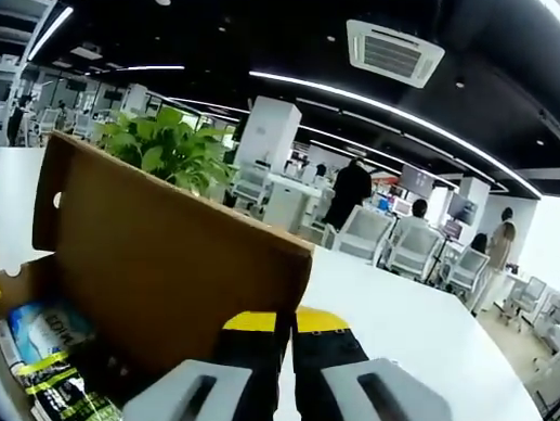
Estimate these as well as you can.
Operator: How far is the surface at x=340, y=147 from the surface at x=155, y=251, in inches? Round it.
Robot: 206 inches
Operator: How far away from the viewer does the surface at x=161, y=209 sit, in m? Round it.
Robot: 0.12 meters
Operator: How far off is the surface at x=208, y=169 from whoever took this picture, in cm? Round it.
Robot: 54 centimeters
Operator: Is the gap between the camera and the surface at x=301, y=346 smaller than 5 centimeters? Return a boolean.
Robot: false
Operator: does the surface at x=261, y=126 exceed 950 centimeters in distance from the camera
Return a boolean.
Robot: false
